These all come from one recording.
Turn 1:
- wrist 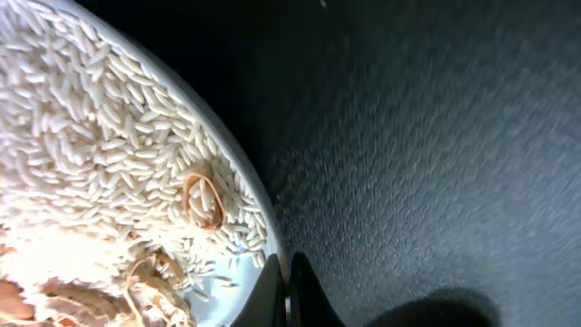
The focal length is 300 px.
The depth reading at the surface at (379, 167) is 99 millimeters.
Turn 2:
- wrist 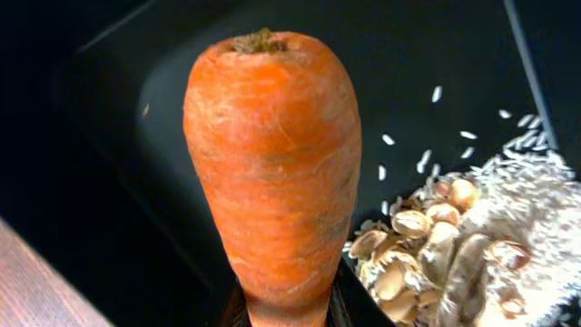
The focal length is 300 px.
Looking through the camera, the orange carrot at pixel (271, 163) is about 51 millimeters away.
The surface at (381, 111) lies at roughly 122 millimeters from the camera.
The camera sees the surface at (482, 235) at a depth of 129 millimeters.
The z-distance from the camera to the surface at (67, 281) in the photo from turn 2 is 93 millimeters.
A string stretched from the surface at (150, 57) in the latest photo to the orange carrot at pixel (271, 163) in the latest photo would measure 87 millimeters.
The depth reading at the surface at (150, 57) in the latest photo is 110 millimeters.
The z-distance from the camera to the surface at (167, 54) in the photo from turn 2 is 110 millimeters.
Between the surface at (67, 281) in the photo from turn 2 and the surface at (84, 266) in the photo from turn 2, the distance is 7 millimeters.
